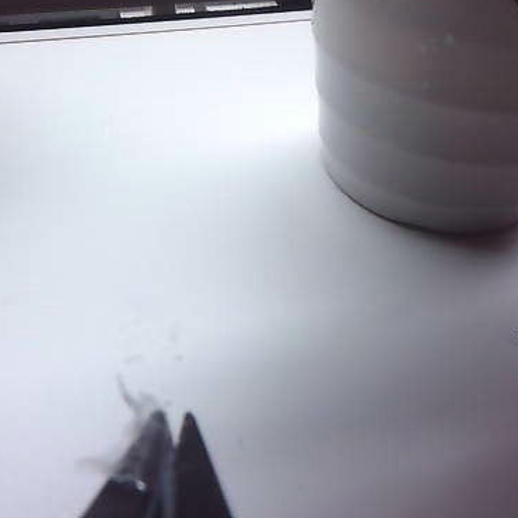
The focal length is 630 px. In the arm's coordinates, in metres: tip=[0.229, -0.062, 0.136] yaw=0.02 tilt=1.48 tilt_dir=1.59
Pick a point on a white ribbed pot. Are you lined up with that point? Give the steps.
White ribbed pot: pixel (444, 114)
Where the gripper would land if it went straight down: below the image
Offset right in the image ~ 0.092 m
Offset up in the image ~ 0.167 m
Image right, in the arm's axes = (cos(yaw), sin(yaw)) = (cos(0.02), sin(0.02)) = (1.000, 0.020)
Image up, in the arm's axes = (-sin(yaw), cos(yaw)) = (-0.020, 1.000)
Move = offset right * image right + offset up * image up = 0.092 * (1.000, 0.020) + 0.167 * (-0.020, 1.000) = (0.089, 0.169) m
Goal = tip + move = (0.229, -0.062) + (0.089, 0.169) = (0.318, 0.107) m
Length of the move = sqrt(0.089**2 + 0.169**2) = 0.191 m
Lined up (within 0.02 m)? 0.191 >= 0.02, so no
